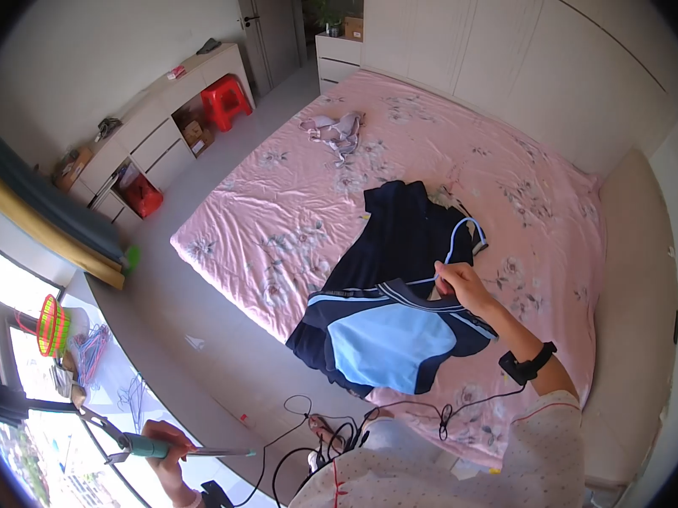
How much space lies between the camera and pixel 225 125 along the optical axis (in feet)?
6.616

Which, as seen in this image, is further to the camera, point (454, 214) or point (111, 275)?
point (111, 275)

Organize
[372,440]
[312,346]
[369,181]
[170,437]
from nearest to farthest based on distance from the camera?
[170,437]
[372,440]
[312,346]
[369,181]

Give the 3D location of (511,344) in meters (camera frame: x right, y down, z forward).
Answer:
(0.283, 0.150, 0.342)

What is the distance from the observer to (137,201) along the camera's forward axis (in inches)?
61.76

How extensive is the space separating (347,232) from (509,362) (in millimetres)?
819

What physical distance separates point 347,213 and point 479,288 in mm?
807

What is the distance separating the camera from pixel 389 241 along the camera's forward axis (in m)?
1.024

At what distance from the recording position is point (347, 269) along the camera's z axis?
1.005 m

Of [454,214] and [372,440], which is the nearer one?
[372,440]

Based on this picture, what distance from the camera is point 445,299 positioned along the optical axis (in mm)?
386

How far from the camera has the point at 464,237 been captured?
1.017 meters

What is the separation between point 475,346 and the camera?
19.94 inches

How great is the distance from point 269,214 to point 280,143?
0.455m

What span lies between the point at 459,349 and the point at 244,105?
8.150ft

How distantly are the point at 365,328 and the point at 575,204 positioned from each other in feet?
5.371

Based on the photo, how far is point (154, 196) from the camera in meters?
1.664

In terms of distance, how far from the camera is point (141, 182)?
1.581m

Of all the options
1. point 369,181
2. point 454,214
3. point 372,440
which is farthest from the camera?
point 369,181

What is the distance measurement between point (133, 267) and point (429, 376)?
1.932 metres

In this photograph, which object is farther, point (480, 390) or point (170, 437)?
point (480, 390)

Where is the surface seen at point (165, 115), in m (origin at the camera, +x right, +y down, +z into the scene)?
(-1.308, -1.029, 1.425)

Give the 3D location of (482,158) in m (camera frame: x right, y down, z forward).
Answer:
(0.818, -0.547, 1.256)
